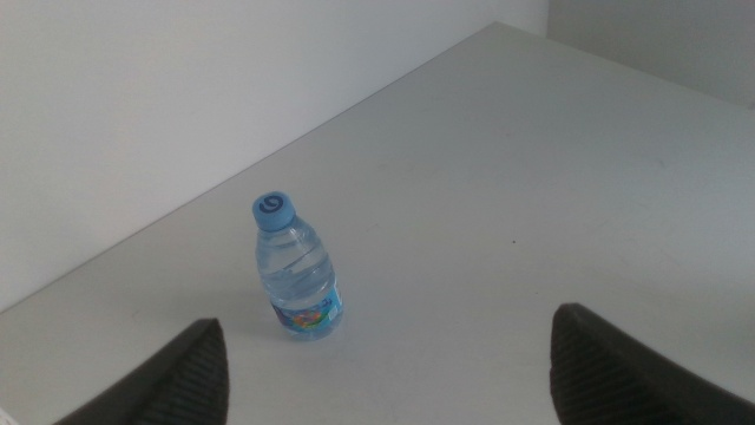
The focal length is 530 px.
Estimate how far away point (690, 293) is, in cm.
49.9
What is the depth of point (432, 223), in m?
0.609
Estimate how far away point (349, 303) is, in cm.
54.8
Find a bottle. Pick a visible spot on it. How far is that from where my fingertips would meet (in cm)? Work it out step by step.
Where the fingertips would meet: at (395, 351), depth ≈ 11.9 cm
Bottle: at (295, 267), depth ≈ 45.2 cm
Forward = object depth − fingertip depth = 45.2 − 11.9 = 33.3 cm
Right of the fingertips ≈ -7.3 cm
Down from the fingertips ≈ 1.6 cm
Straight-line distance = √(forward² + right² + down²) = √(33.3² + (-7.3)² + 1.6²) = 34.1 cm
